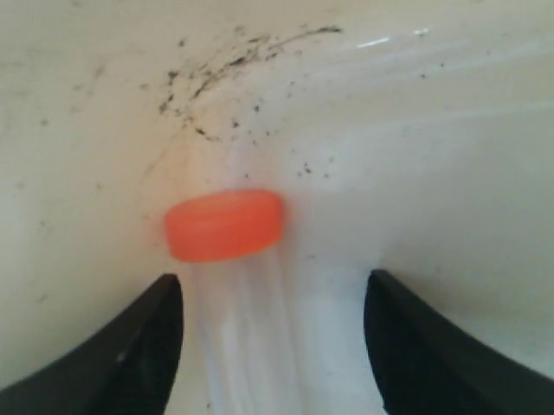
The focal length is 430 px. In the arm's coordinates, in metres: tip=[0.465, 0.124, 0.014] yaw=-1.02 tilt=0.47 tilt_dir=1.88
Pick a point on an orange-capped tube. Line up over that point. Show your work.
Orange-capped tube: pixel (223, 225)
Where the gripper would land: (283, 291)
Gap right in the image ≈ -0.010 m
Gap up in the image ≈ 0.025 m
Image right, in the arm's axes = (cos(yaw), sin(yaw)) = (cos(-1.02), sin(-1.02)) = (0.523, -0.852)
Image up, in the arm's axes = (-sin(yaw), cos(yaw)) = (0.852, 0.523)
Move = gap right × image right + gap up × image up = -0.010 × (0.523, -0.852) + 0.025 × (0.852, 0.523) = (0.016, 0.022) m
Target = tip + move = (0.465, 0.124) + (0.016, 0.022) = (0.481, 0.146) m
Length of the move = √(0.016² + 0.022²) = 0.027 m
Lined up already (within 0.02 m)? 0.027 ≥ 0.02, so no
